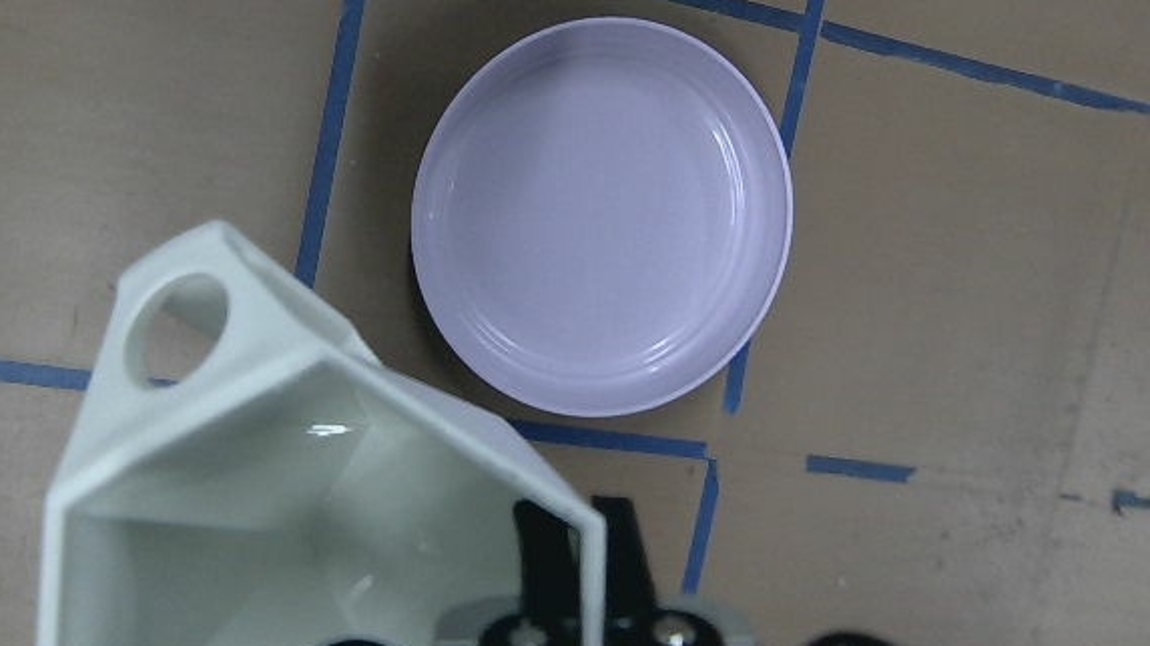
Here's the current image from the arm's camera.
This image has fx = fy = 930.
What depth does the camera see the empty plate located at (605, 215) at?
47.8 centimetres
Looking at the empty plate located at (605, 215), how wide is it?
19.8 centimetres
